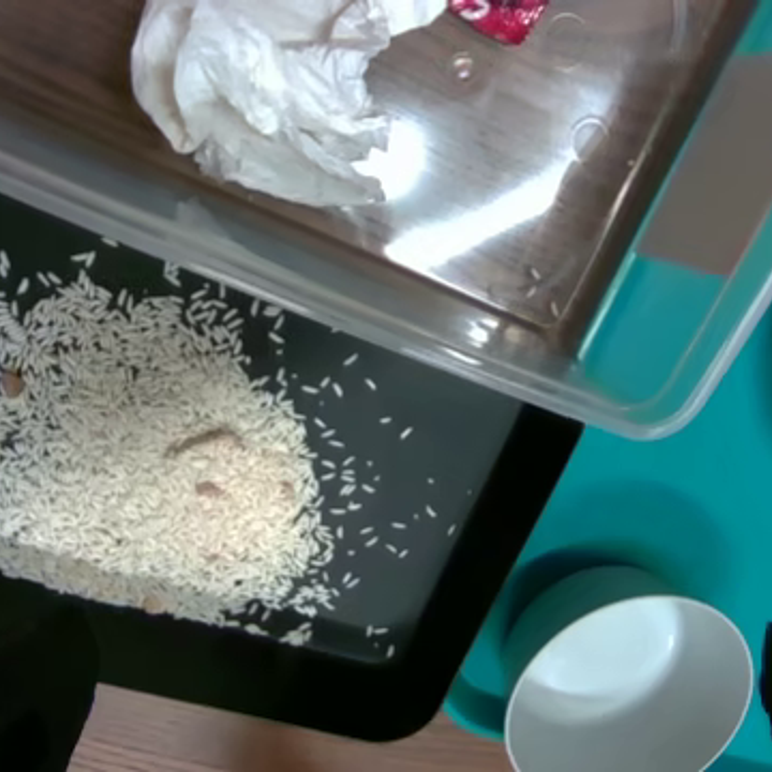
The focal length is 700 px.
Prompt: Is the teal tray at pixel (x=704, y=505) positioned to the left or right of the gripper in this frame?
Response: Right

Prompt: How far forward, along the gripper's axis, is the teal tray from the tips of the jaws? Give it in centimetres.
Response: 21.5cm

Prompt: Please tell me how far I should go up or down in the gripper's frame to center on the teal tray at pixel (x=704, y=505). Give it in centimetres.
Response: Down by 13.3cm

